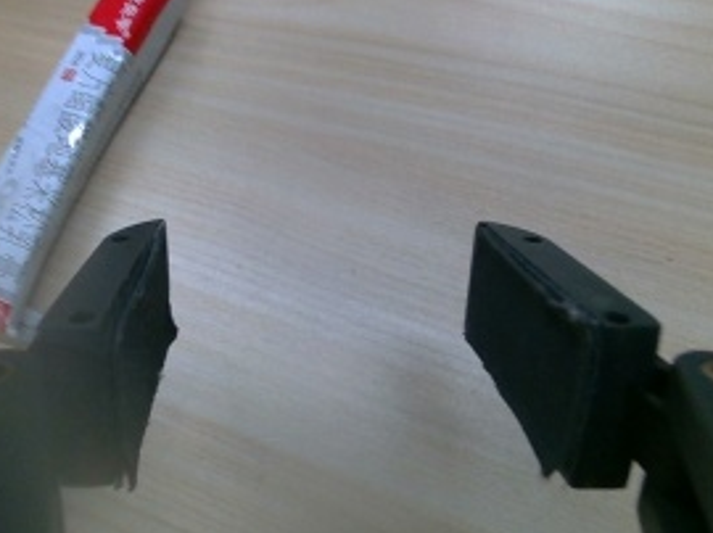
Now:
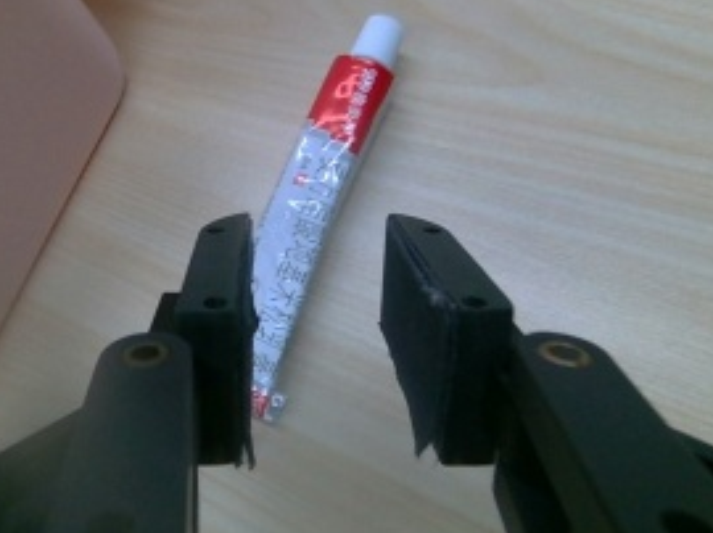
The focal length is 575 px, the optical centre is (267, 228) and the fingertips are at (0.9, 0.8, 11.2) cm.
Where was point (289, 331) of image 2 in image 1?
[42, 231]
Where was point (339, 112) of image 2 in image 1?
[117, 10]
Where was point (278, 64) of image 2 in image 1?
out of view
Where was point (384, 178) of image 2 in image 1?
[172, 90]
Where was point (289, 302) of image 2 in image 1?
[43, 197]
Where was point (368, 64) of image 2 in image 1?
out of view
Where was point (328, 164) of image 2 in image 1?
[99, 59]
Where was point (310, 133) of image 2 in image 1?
[84, 30]
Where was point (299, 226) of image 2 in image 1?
[62, 121]
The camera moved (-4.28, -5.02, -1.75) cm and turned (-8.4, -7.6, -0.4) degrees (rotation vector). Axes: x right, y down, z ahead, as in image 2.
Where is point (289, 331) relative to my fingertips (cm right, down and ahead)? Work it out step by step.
In image 1: (42, 231)
Lens distortion: small
Corrected for the turn = (42, 231) rotated by (8.4, 7.6, 0.4) degrees = (125, 146)
Shift in y = 146 - 331 = -185 px
Pixels from centre = 146 - 228 = -82 px
Depth = (focal length * move down - pixels from centre * move ahead) / shift = (575 * (-5.02) - (-82) * (-1.75)) / (-185) = (-2886.5 - 143.5) / (-185) = -3030 / (-185) = 16.4 cm
Right of the camera = (x - centre x) * depth / focal length = (289 - 267) * 16.4 / 575 = 0.6 cm
Down from the camera = (y - centre y) * depth / focal length = (331 - 228) * 16.4 / 575 = 2.9 cm
Offset = (right, down, depth) - fingertips = (0.6, 2.9, 16.4) - (0.9, 0.8, 11.2) = (-0.3, 2.1, 5.2) cm
Is that point where the fingertips would close? no
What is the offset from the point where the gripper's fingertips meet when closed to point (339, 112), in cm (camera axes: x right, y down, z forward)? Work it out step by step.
In image 1: (117, 10)
Lens distortion: small
Corrected for the turn = (117, 10) rotated by (8.4, 7.6, 0.4) degrees = (191, -86)
Shift in y = -86 - 112 = -198 px
Pixels from centre = -86 - 228 = -314 px
Depth = (focal length * move down - pixels from centre * move ahead) / shift = (575 * (-5.02) - (-314) * (-1.75)) / (-198) = (-2886.5 - 549.5) / (-198) = -3436 / (-198) = 17.4 cm
Right of the camera = (x - centre x) * depth / focal length = (339 - 267) * 17.4 / 575 = 2.2 cm
Down from the camera = (y - centre y) * depth / focal length = (112 - 228) * 17.4 / 575 = -3.5 cm
Offset = (right, down, depth) - fingertips = (2.2, -3.5, 17.4) - (0.9, 0.8, 11.2) = (1.3, -4.3, 6.2) cm
Is that point where the fingertips would close? no
